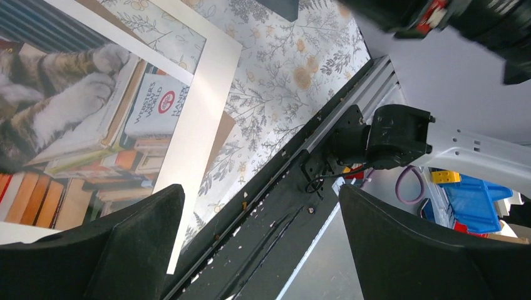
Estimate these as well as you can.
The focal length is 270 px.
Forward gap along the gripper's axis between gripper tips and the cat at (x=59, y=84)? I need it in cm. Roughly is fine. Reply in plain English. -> The axial distance from the jaws to the cat at (x=59, y=84) is 12 centimeters.
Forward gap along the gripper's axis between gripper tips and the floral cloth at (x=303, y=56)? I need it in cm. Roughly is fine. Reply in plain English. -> The axial distance from the jaws to the floral cloth at (x=303, y=56) is 34 centimeters.
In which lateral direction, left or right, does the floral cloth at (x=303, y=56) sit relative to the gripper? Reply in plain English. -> Compared with the jaws, the floral cloth at (x=303, y=56) is off to the right.
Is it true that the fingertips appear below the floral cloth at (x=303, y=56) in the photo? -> Yes.
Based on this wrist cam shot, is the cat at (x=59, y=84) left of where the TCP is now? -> yes
